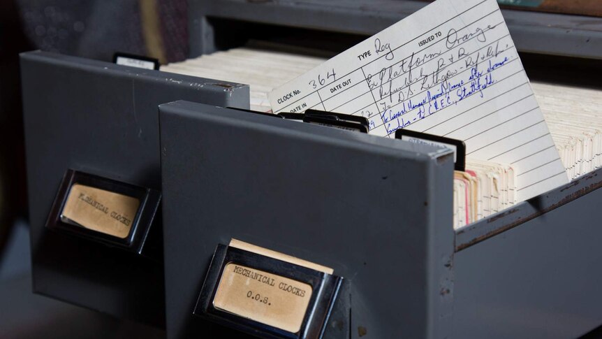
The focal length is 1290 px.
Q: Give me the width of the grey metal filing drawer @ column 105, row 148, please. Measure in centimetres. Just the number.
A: 14.5
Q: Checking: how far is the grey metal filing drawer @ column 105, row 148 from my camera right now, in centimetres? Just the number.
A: 75.0
